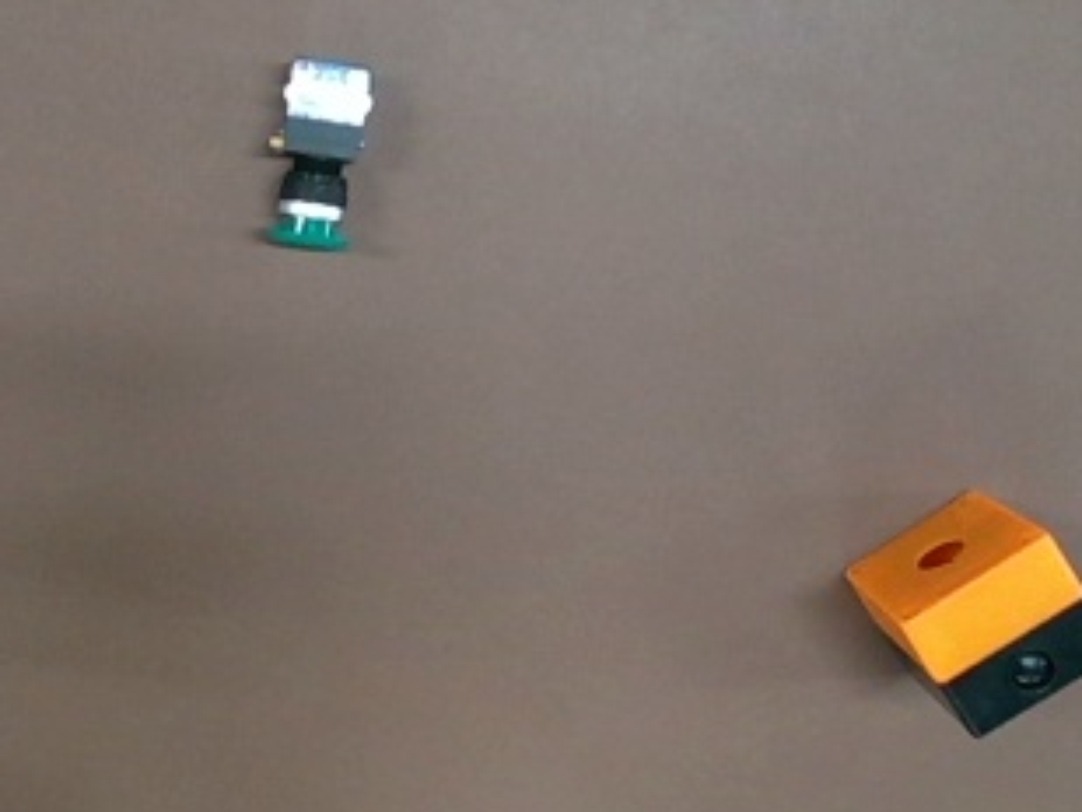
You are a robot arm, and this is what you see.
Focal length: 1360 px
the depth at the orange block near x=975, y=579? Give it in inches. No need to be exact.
Around 22 inches.
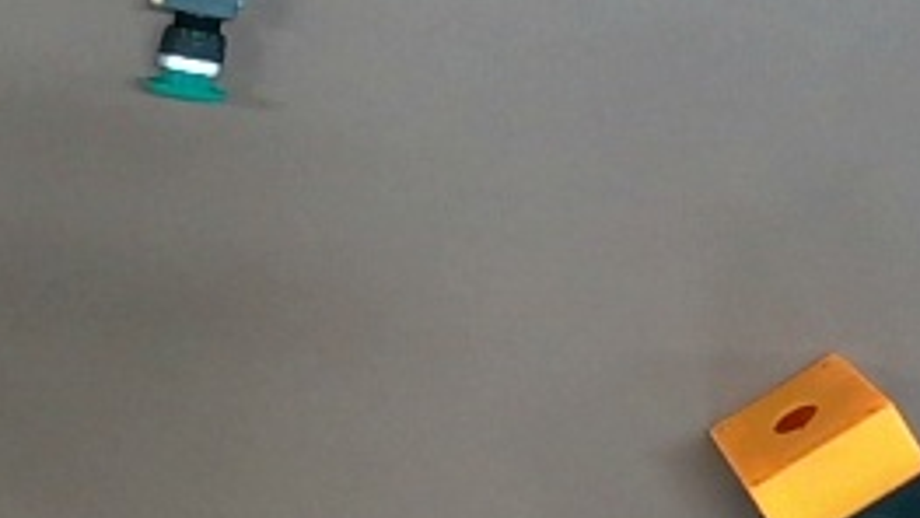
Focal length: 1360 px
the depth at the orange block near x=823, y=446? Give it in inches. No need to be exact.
Around 22 inches.
